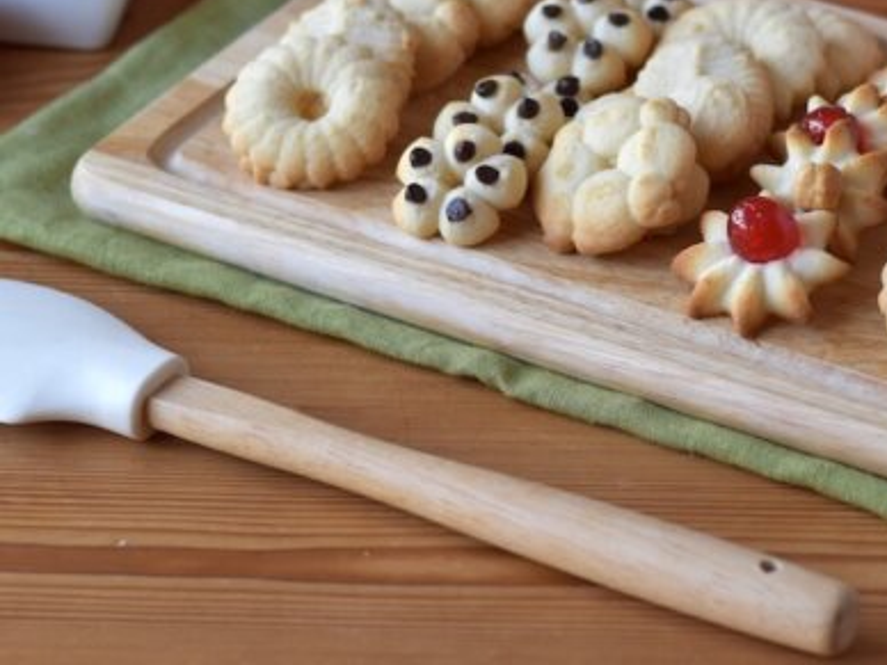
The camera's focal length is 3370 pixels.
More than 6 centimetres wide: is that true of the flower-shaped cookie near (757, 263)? no
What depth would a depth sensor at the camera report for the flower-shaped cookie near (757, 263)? 81.6 centimetres
